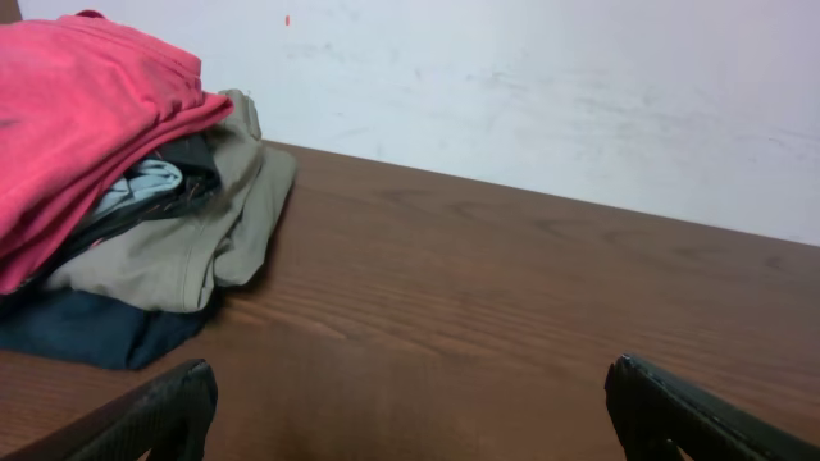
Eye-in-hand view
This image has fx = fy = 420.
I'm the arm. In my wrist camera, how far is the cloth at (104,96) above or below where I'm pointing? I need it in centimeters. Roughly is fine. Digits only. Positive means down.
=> -3
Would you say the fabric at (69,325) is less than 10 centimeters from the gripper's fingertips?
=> no
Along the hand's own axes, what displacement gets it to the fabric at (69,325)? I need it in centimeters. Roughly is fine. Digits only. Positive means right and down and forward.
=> [-21, 9, 13]
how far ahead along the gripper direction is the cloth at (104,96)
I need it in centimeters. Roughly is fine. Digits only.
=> 23
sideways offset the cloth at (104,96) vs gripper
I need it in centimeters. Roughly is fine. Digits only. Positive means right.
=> -22
